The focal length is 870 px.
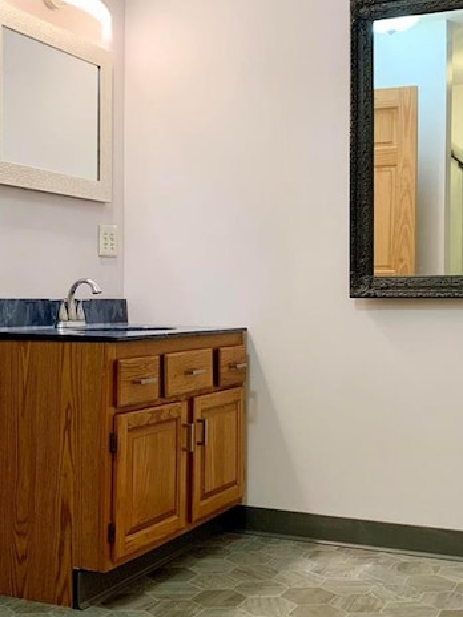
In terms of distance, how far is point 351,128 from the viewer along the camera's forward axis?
10.3 feet

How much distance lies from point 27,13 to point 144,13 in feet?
2.28

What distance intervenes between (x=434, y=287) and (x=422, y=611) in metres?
1.07

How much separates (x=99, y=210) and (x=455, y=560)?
185cm

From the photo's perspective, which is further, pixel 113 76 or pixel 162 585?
pixel 113 76

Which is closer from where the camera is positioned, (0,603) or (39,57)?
(0,603)

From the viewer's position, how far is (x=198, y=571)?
2.88m

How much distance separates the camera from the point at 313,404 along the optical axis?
3244 mm

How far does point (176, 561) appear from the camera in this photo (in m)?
2.98

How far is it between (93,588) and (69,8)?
2.04m

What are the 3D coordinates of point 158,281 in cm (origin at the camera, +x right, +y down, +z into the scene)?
(-29, -11, 352)

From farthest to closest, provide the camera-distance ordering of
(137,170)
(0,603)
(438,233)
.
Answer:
(137,170) > (438,233) > (0,603)

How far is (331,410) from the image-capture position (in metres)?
3.21

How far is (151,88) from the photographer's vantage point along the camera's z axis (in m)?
3.53

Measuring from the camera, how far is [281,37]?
329cm

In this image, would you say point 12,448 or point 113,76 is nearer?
point 12,448

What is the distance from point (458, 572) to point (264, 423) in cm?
87

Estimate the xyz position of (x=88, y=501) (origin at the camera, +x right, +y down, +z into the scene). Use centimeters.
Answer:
(-40, 55, 247)

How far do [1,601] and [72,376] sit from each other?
0.70 m

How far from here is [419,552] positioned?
3.07 metres

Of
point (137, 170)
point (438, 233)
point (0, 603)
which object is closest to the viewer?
point (0, 603)

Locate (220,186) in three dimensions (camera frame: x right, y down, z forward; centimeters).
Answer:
(-4, -48, 341)

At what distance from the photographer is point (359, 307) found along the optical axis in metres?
3.15
